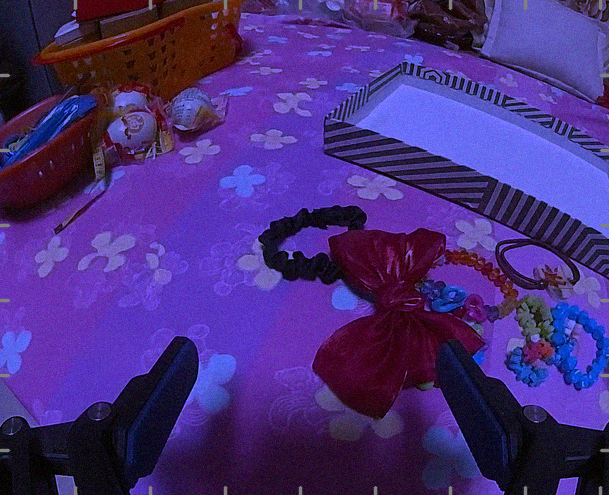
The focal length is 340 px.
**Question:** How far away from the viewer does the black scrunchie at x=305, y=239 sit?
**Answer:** 23.7 cm

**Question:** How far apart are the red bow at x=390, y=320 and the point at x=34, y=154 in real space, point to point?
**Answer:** 30.2 cm

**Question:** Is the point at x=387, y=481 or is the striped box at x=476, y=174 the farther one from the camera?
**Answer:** the striped box at x=476, y=174

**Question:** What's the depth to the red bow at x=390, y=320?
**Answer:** 17.3 cm

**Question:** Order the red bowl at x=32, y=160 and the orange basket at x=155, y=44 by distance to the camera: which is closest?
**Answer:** the red bowl

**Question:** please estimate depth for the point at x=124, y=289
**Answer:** 20.7 cm

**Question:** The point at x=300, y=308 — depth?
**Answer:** 20.0 cm

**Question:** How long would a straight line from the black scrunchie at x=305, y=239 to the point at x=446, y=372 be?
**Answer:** 15.1 cm

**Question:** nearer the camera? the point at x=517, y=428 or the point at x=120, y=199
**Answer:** the point at x=517, y=428

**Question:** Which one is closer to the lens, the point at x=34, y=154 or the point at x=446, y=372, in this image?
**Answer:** the point at x=446, y=372

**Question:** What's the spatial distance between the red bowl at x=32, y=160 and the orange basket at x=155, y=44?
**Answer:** 20.3 cm

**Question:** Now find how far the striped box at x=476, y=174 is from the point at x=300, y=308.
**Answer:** 16.5 cm

